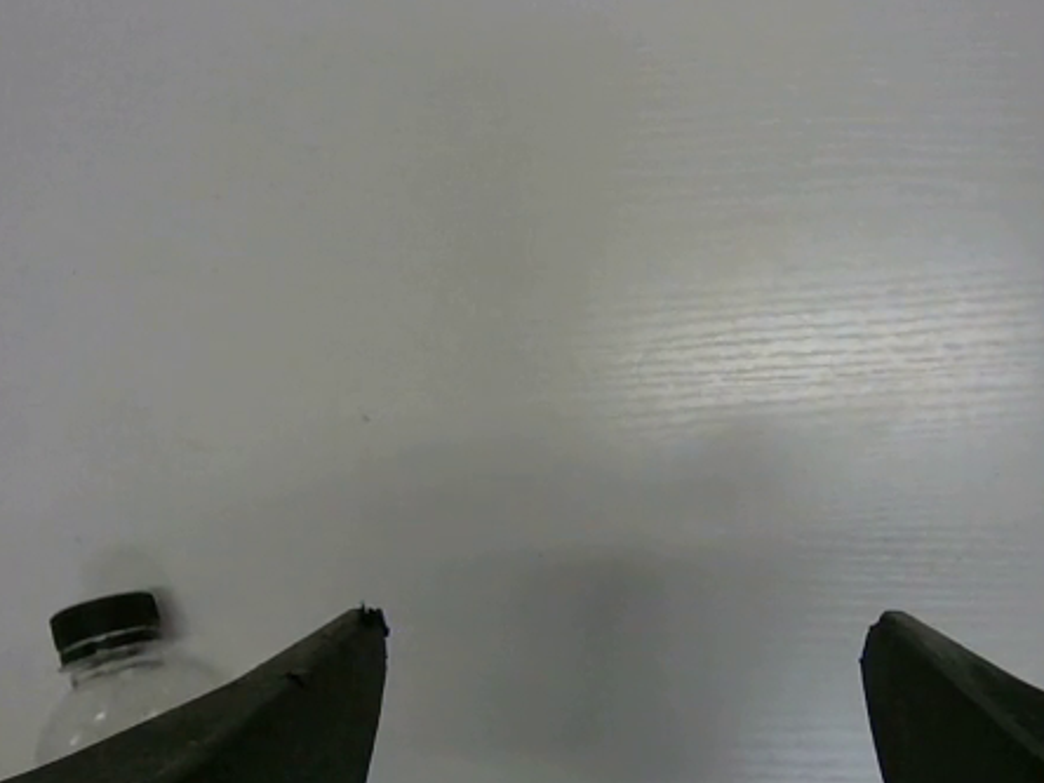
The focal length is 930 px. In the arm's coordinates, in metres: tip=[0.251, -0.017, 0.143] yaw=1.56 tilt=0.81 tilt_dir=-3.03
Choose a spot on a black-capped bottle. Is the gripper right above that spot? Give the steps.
Black-capped bottle: at (104, 636)
Going straight down, the gripper lands at: (688, 533)
Offset right in the picture ~ -0.186 m
Offset up in the picture ~ -0.032 m
Picture right, in the arm's axes = (cos(yaw), sin(yaw)) = (cos(1.56), sin(1.56)) = (0.011, 1.000)
Picture up, in the arm's axes = (-sin(yaw), cos(yaw)) = (-1.000, 0.011)
Move = offset right * picture right + offset up * picture up = -0.186 * (0.011, 1.000) + (-0.032) * (-1.000, 0.011) = (0.030, -0.186) m
Goal = tip + move = (0.251, -0.017) + (0.030, -0.186) = (0.281, -0.203) m
Length of the move = sqrt(0.030**2 + (-0.186)**2) = 0.188 m
Lined up (within 0.02 m)? 0.188 >= 0.02, so no
